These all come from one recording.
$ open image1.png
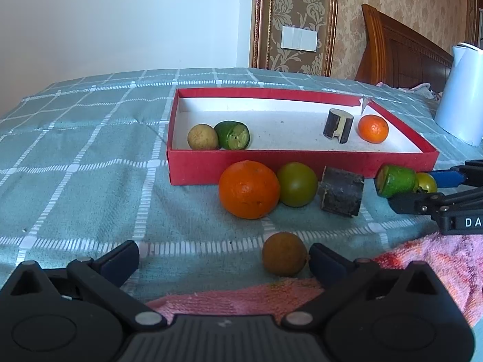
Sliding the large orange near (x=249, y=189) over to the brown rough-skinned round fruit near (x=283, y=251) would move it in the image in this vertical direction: down.
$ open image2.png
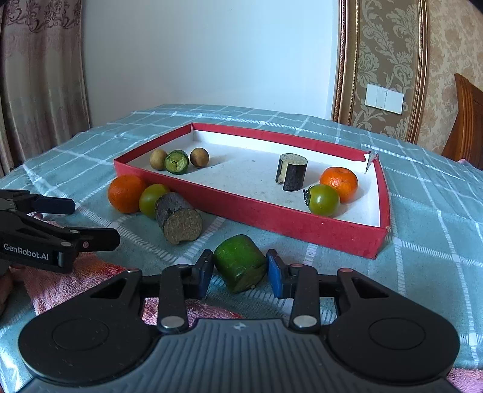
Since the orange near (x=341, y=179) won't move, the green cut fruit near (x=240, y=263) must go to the right in the image to meet it.
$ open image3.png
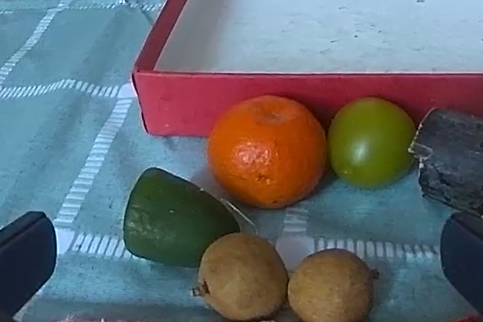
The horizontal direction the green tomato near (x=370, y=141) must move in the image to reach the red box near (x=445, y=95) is right.
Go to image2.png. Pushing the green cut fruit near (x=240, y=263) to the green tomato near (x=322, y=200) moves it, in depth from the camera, farther
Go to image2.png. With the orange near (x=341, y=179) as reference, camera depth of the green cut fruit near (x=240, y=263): closer.
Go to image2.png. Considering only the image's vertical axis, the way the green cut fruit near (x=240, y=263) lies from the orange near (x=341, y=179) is down.
